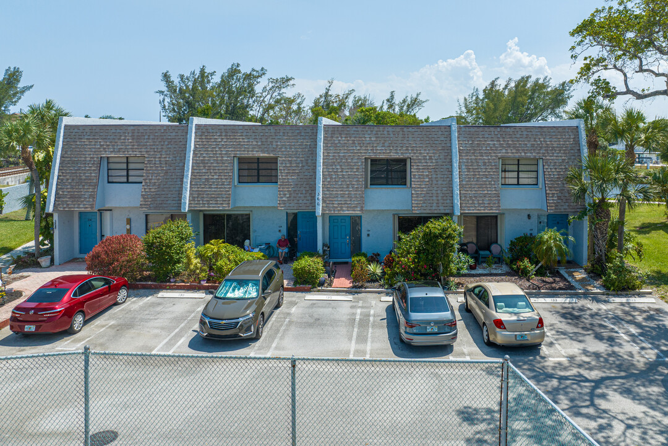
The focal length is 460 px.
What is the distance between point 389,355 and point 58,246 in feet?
58.2

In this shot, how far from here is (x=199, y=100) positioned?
2495 inches

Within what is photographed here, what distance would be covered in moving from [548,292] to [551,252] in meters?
1.92

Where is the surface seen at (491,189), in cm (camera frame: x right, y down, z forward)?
(721, -152, 2108)

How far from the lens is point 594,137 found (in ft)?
70.2

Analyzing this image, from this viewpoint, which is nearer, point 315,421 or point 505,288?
point 315,421

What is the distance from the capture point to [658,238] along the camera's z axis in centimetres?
2436

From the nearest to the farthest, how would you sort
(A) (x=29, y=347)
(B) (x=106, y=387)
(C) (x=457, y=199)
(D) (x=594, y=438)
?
(D) (x=594, y=438) < (B) (x=106, y=387) < (A) (x=29, y=347) < (C) (x=457, y=199)

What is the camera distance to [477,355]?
1272cm

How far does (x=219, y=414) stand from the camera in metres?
8.98

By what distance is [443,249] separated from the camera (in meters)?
17.7

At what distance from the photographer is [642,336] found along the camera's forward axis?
14.0 m

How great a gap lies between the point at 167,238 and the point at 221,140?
20.2 ft

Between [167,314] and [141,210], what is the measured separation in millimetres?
7824

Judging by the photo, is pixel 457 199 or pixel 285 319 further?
pixel 457 199

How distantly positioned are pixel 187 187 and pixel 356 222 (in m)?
8.20

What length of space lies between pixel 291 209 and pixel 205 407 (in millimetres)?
12941

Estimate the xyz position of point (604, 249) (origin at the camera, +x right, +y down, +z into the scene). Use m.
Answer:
(11.38, 1.13, 19.34)

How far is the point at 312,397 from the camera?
9.61 m

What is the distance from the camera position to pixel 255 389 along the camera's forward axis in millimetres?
10172

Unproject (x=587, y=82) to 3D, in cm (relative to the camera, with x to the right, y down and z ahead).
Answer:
(1044, -578, 1891)

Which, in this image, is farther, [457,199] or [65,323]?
[457,199]

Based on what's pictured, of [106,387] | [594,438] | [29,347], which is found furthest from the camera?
[29,347]
